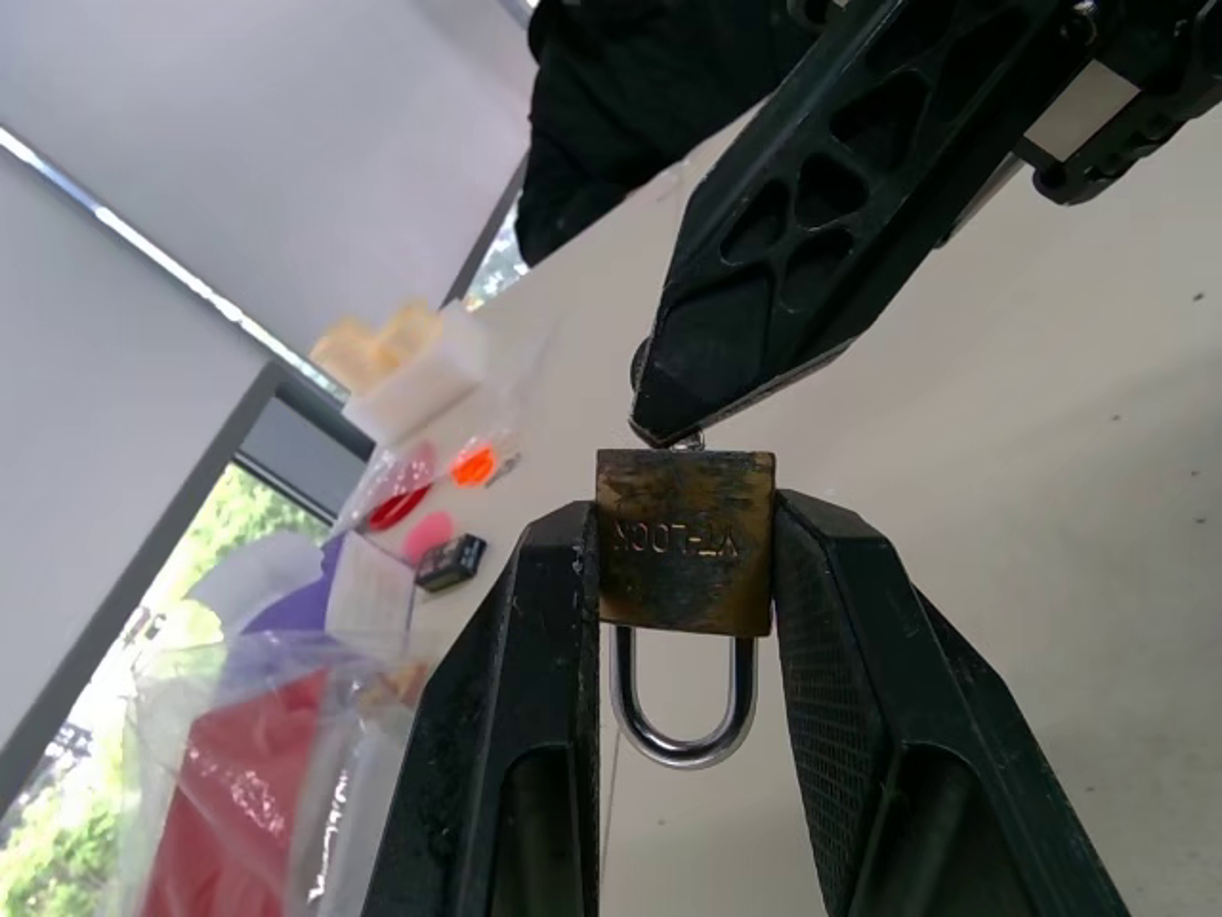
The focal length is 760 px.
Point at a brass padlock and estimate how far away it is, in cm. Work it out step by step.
Location: (684, 516)
Edges: (681, 629), (686, 452)
Apparent span = sqrt((686 - 681)**2 + (629 - 452)**2) = 177 px
Actual span ~ 2.3 cm
Distance = focal length * actual span / apparent span = 760 * 2.3 / 177 = 9.9 cm
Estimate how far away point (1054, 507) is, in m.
0.234
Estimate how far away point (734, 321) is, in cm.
9.8
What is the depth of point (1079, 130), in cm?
9.7
